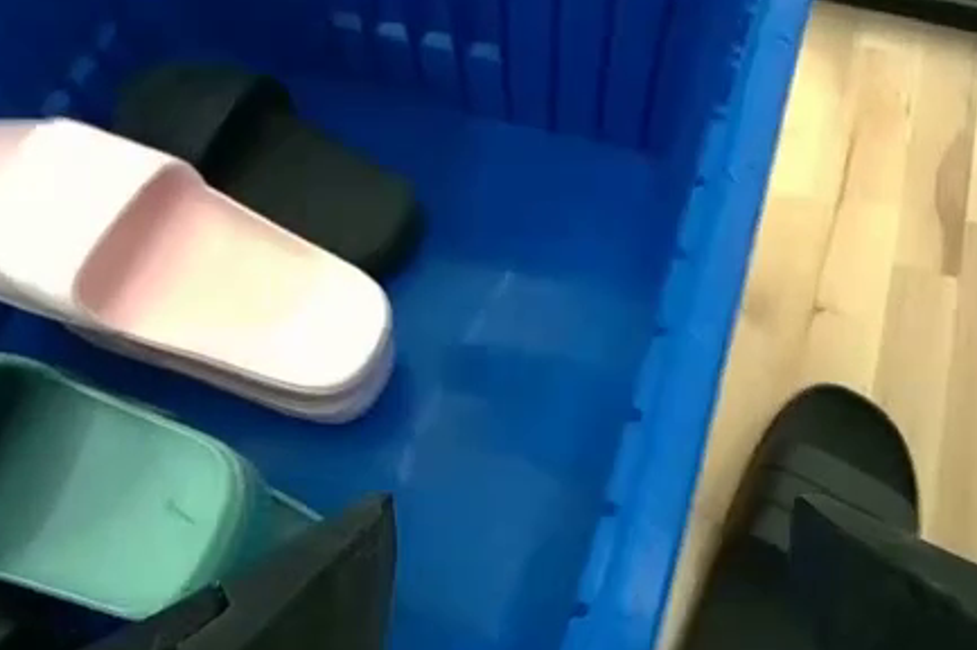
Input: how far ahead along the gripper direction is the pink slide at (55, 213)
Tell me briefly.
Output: The pink slide at (55, 213): 25.8 centimetres.
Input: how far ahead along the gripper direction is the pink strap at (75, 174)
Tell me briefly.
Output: The pink strap at (75, 174): 27.4 centimetres.
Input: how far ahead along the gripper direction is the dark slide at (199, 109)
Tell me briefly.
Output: The dark slide at (199, 109): 38.7 centimetres.
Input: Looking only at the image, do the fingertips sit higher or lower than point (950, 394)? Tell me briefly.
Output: In the image, the fingertips appear lower than point (950, 394).
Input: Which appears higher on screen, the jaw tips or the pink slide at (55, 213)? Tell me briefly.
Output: In the picture, the pink slide at (55, 213) appears higher than the jaw tips.
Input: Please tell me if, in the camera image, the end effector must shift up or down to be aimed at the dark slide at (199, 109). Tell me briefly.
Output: Shift up.
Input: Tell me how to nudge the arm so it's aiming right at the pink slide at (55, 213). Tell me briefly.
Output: Move the gripper 23.9 centimetres to the left and 2.0 centimetres up.
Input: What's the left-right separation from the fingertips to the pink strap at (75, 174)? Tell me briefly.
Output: About 23.5 centimetres to the left, I think.
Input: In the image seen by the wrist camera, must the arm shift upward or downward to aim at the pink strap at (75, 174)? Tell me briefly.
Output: Head up to aim at the pink strap at (75, 174).
